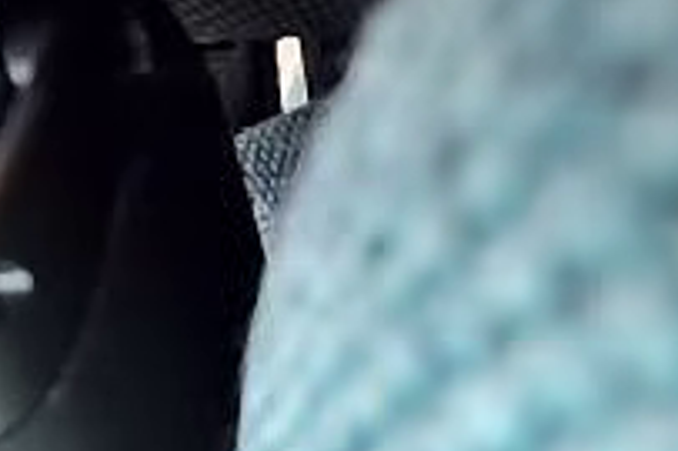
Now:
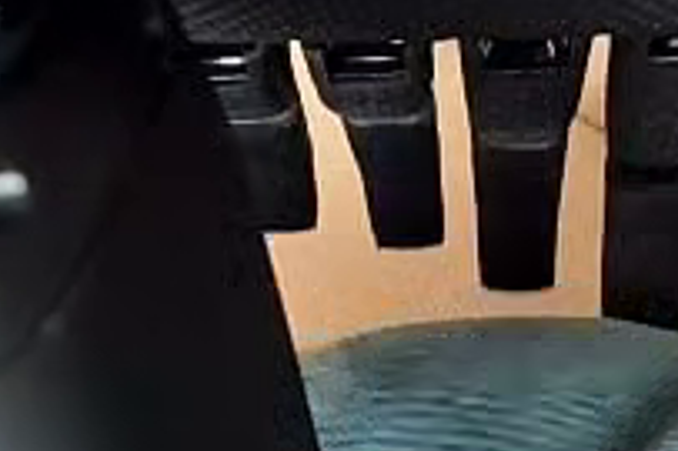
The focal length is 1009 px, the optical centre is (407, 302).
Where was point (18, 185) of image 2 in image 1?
moved
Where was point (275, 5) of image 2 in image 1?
on the gripper
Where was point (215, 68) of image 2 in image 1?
on the gripper
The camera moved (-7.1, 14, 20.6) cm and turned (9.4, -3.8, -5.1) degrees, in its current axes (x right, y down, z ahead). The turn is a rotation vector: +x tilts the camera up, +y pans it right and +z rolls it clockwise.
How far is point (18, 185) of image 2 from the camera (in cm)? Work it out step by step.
Match in image 1: it moved, so can't triangulate
Estimated depth ~ 5.0 cm
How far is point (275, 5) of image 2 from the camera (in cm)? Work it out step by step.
Match in image 1: it moves with the camera, so can't triangulate
Estimated depth ~ 8.1 cm
